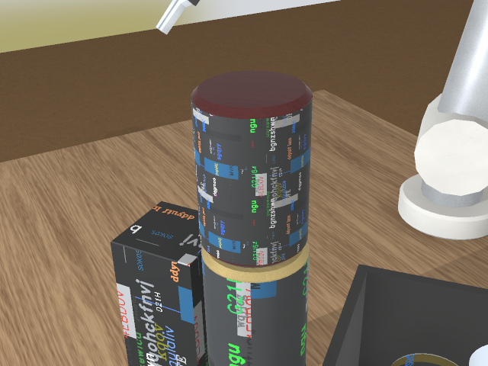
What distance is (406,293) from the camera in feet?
1.826

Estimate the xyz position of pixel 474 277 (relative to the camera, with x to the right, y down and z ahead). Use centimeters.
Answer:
(27.5, 11.3, 74.4)

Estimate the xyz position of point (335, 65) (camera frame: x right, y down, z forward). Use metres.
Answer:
(0.597, -0.765, 4.049)

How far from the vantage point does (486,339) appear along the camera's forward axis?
0.549 m

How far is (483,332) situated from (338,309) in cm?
18.5

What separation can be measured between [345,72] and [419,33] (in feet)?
3.615

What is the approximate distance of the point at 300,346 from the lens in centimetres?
44.3

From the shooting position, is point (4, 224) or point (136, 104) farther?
point (136, 104)

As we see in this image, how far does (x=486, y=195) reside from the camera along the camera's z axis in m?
0.845

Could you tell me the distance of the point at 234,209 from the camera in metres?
0.378

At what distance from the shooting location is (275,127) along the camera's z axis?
1.158 ft

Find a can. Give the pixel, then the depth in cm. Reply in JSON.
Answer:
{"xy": [252, 165], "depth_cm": 36.2}

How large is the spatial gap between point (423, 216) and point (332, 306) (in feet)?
0.657

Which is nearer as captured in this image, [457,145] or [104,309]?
[104,309]

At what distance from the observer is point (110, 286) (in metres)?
0.744

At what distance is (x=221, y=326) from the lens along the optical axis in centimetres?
42.5

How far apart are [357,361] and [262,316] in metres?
0.229

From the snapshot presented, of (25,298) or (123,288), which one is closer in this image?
(123,288)
